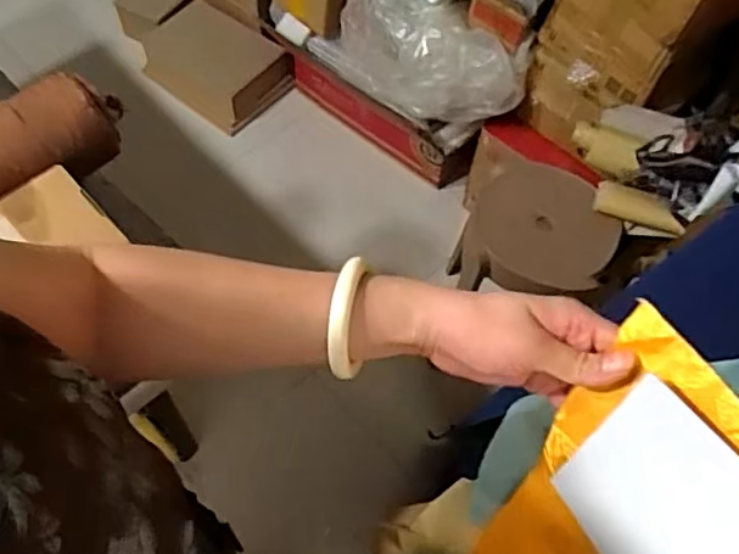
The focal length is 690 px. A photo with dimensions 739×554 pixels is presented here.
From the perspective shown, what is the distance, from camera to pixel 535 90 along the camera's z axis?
1.46 m

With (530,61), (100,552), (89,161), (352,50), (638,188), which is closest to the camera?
(100,552)

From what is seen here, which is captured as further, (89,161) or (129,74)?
(129,74)

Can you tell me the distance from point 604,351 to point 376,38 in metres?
1.31

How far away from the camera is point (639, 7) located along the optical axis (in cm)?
113.8

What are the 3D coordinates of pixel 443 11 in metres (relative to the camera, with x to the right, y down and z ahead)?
(0.152, -0.554, 1.451)

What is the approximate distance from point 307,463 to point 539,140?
0.90 meters

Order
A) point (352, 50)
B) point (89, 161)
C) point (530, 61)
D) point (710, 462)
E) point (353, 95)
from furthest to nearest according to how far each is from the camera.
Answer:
point (353, 95) > point (352, 50) > point (530, 61) > point (89, 161) > point (710, 462)

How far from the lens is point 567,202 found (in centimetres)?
133.2

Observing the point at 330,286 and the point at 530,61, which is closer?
the point at 330,286

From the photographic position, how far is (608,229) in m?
1.30

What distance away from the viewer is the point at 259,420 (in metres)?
1.61

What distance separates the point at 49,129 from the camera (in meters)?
0.83

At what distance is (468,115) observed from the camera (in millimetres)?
1534

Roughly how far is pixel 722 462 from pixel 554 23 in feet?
3.56

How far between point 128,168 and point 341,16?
2.817 ft

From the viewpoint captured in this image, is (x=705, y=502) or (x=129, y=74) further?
(x=129, y=74)

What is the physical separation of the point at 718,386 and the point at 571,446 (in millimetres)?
125

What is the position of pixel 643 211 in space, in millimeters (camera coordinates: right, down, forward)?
(476, -116, 1243)

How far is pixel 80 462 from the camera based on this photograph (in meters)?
0.25

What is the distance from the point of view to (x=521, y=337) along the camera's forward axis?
408mm

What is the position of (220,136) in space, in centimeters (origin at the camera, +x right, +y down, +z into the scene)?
(-44.2, -41.7, 202.6)

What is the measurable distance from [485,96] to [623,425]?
3.627 feet
